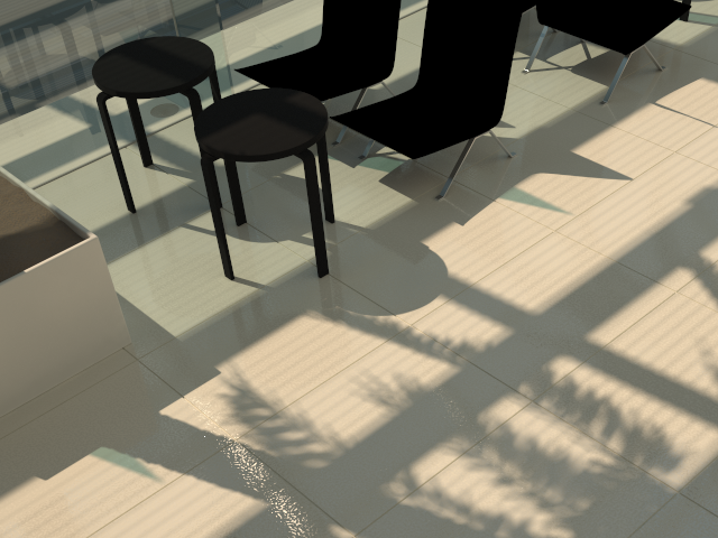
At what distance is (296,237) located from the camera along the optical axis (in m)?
5.78

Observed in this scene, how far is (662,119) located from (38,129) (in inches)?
153

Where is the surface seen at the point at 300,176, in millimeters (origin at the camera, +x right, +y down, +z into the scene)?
(-360, -548, 6310)

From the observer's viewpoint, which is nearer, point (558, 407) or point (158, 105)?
point (558, 407)

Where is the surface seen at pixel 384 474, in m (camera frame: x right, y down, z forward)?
(0.11, 0.90, 4.24)

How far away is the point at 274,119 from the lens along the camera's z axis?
17.2ft

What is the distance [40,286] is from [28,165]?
1923 millimetres

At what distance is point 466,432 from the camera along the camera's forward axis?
4.42 m

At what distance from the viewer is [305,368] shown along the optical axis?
4.86 metres

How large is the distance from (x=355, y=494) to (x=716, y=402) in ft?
5.71

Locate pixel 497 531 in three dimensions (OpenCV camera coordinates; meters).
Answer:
(0.58, 1.08, 3.94)

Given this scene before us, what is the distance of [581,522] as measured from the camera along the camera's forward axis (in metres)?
3.94

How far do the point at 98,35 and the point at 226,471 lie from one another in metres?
3.17

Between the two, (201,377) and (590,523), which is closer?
(590,523)

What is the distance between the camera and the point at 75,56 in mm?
6298

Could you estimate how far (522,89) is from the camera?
7021 mm

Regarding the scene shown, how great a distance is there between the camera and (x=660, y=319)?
16.3 ft

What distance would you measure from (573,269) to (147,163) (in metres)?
2.83

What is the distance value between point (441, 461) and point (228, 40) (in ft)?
12.4

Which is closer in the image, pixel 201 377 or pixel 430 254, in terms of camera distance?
pixel 201 377

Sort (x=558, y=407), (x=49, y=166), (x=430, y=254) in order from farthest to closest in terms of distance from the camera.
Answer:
(x=49, y=166), (x=430, y=254), (x=558, y=407)

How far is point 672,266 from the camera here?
17.4 feet

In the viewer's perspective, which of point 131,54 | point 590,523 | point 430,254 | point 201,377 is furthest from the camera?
point 131,54
